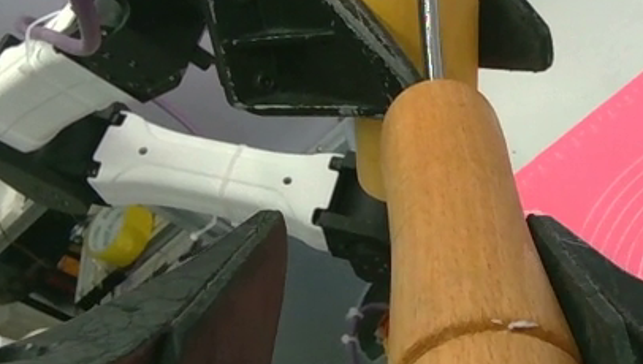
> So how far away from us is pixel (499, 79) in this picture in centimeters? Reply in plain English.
The depth of pixel (499, 79) is 69.5 cm.
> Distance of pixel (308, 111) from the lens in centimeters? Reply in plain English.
The camera is separated from pixel (308, 111) by 22.0 cm.
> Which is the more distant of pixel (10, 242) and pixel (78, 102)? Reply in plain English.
For pixel (10, 242) versus pixel (78, 102), the deeper object is pixel (10, 242).
